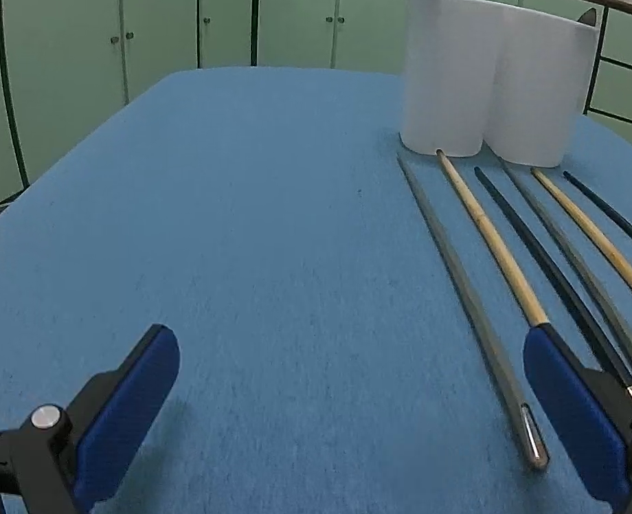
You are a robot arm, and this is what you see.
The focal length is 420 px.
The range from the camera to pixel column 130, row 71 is 1397 millimeters.
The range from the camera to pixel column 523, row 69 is 264 millimeters.
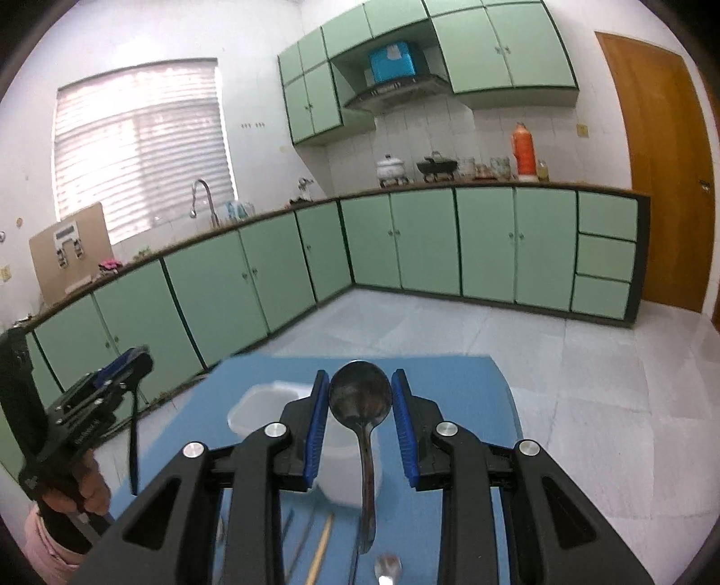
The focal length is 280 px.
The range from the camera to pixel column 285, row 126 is 2119 millimeters.
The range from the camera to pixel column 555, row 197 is 1104 millimeters.
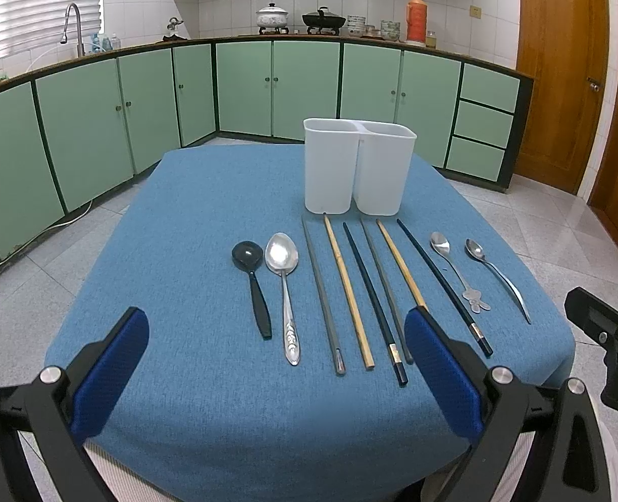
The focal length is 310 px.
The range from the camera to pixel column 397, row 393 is 235 millimeters.
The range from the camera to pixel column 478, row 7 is 1468 millimeters.
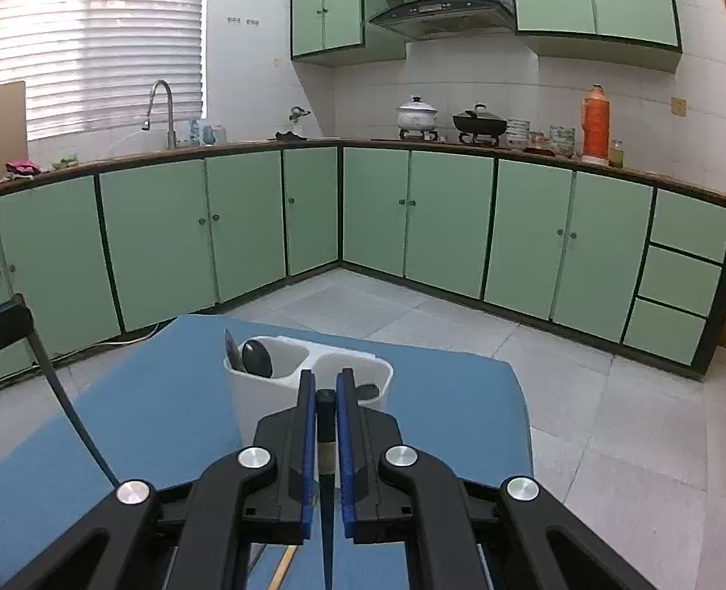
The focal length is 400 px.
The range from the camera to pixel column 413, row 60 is 2252 millimeters.
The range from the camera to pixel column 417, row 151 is 1882 millimeters.
